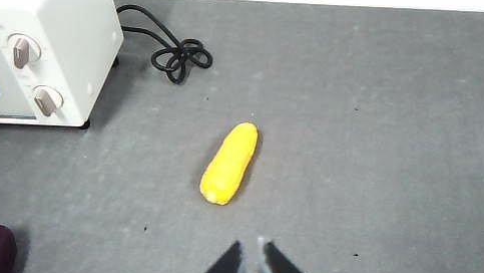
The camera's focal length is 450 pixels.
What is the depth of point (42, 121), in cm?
59.5
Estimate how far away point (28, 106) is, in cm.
57.7
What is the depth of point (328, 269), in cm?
50.1
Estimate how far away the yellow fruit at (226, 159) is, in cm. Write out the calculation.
Actual size ≈ 4.1 cm
Opposite edges: (215, 154), (245, 169)
Size in the image = sqrt((245 - 215)^2 + (169 - 154)^2) = 34 px
Distance from the camera = focal length * actual size / size in the image = 450 * 4.1 / 34 = 54.3 cm
